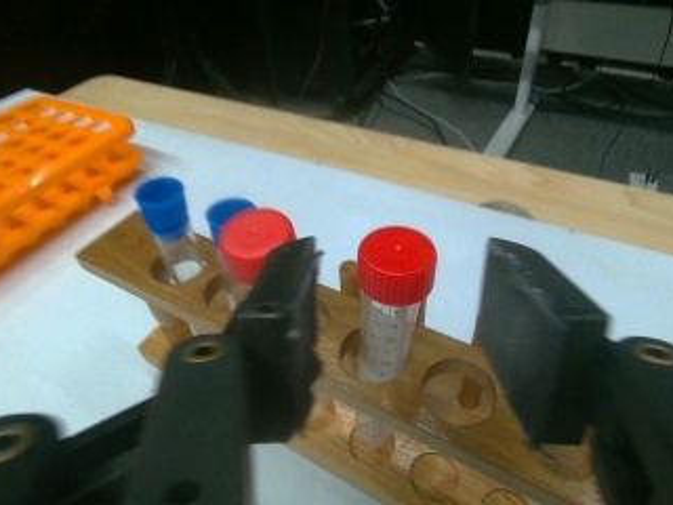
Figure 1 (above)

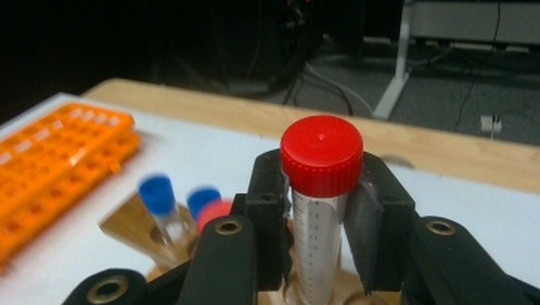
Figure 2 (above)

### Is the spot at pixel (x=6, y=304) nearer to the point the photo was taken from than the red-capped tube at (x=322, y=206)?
No

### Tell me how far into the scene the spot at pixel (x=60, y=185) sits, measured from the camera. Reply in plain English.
The spot at pixel (x=60, y=185) lies at roughly 338 mm from the camera.

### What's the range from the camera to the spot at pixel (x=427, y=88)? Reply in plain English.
Measured from the camera, the spot at pixel (x=427, y=88) is 1577 mm away.

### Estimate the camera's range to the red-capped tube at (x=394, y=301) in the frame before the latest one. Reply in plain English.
The image puts the red-capped tube at (x=394, y=301) in the frame before the latest one at a depth of 115 mm.

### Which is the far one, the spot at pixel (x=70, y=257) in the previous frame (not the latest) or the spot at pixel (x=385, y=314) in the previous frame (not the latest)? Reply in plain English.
Depth comparison of the spot at pixel (x=70, y=257) in the previous frame (not the latest) and the spot at pixel (x=385, y=314) in the previous frame (not the latest): the farther is the spot at pixel (x=70, y=257) in the previous frame (not the latest).

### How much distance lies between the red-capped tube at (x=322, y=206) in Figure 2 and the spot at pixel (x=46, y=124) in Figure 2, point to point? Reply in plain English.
The estimated distance from the spot at pixel (x=46, y=124) in Figure 2 to the red-capped tube at (x=322, y=206) in Figure 2 is 419 mm.

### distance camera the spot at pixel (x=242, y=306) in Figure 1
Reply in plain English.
The spot at pixel (x=242, y=306) in Figure 1 appears at a camera distance of 75 mm.

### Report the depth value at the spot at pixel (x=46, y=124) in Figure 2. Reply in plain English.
From the look of it, the spot at pixel (x=46, y=124) in Figure 2 is 393 mm from the camera.

